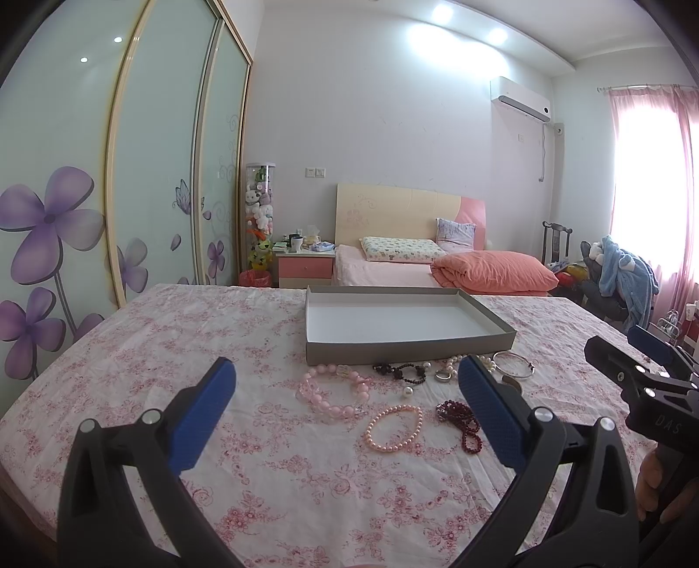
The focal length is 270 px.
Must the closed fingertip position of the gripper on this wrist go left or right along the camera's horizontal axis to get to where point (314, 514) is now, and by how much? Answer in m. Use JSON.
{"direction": "left", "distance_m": 0.025}

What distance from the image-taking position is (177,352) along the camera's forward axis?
31.6cm

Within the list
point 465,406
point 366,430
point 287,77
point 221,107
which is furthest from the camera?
point 287,77

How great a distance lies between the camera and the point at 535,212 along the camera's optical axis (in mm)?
2535

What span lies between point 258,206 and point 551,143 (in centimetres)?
344.7

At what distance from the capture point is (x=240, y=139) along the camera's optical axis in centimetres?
198.5

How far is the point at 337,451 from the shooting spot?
8.20 inches

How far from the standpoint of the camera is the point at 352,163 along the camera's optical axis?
2.221 m

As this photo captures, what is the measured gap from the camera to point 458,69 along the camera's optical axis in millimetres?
1937

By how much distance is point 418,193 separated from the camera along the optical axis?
7.540 ft

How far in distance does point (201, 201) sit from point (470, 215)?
2.325 m

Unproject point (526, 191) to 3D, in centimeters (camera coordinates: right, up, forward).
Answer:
(204.1, 107.5, 244.0)

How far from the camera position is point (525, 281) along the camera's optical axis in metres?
1.277

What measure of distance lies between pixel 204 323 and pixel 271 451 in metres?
0.279

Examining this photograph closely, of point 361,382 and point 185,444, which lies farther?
point 361,382

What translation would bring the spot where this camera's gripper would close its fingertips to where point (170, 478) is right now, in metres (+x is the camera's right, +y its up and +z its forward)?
(-0.042, -0.011, -0.090)

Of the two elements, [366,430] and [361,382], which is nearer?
[366,430]

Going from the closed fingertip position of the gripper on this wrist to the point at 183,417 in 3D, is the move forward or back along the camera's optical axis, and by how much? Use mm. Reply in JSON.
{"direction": "back", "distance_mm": 66}

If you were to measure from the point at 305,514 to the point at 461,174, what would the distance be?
9.108ft

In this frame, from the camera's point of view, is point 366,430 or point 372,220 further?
point 372,220

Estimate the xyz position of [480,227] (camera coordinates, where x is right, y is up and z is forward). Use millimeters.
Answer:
(1321, 573, 2415)

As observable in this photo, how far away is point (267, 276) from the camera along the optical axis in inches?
81.78

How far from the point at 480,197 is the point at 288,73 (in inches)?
88.30

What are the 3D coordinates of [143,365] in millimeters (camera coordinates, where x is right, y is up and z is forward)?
(-275, -109, 271)

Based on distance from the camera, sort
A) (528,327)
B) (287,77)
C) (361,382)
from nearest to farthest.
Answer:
(361,382) → (528,327) → (287,77)

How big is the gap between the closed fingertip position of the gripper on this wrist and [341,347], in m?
0.197

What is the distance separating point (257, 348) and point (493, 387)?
333 mm
